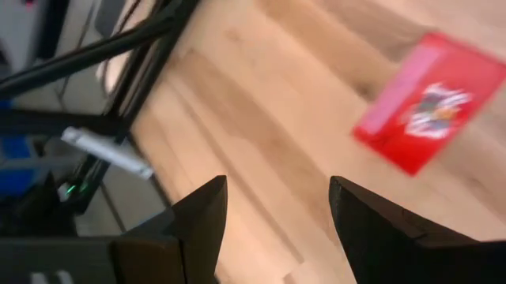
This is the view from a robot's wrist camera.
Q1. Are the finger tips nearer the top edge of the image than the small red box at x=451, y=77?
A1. No.

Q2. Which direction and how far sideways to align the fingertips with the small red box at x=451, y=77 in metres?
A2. The sideways correction needed to align the end effector with the small red box is 0.091 m right.

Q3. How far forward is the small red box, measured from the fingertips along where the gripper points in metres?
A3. In the pointing direction, the distance still to close between the jaws and the small red box is 0.039 m.

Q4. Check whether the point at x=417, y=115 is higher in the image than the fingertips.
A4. Yes.

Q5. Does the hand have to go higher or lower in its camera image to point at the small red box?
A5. To face the small red box head-on, the arm should shift in its camera frame up.

